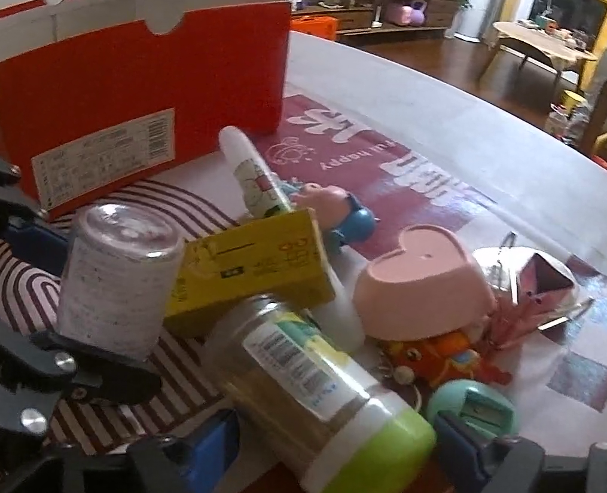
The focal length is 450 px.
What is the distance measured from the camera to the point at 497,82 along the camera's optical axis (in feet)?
10.003

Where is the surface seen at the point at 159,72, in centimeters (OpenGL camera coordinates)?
(-8.6, 10.6, -24.3)

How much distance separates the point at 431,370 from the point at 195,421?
0.101 m

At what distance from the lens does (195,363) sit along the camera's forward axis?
181mm

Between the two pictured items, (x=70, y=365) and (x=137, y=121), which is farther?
(x=137, y=121)

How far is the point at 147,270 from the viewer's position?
13.3 centimetres

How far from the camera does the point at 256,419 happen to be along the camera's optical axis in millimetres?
139

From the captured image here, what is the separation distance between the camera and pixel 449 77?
2.918m

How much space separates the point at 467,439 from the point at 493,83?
11.377 feet

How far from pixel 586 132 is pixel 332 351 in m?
1.163

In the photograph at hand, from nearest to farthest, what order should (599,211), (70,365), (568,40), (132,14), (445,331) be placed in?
(70,365) < (445,331) < (599,211) < (132,14) < (568,40)

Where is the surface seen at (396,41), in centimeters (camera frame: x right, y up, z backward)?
(74.8, 177.3, -347.2)

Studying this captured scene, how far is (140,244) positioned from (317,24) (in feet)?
9.129

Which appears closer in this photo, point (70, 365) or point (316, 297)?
point (70, 365)

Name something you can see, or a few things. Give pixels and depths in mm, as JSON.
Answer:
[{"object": "pink paper box", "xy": [545, 280], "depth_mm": 178}, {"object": "pink heart-shaped bowl", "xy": [422, 289], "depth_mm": 188}, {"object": "spice bottle", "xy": [317, 391], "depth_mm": 131}, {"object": "open red cardboard box", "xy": [132, 80], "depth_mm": 233}, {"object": "teal sharpener", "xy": [473, 406], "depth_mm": 156}]

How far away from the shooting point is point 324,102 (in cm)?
41.7

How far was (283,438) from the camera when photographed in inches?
5.18

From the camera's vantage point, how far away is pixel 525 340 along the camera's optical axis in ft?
0.693
